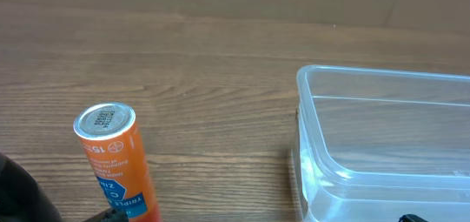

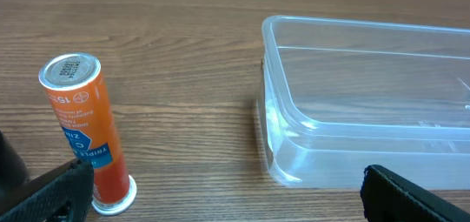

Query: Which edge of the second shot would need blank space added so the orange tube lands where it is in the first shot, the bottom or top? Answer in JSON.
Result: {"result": "top"}
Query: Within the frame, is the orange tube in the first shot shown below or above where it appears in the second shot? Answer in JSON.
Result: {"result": "below"}
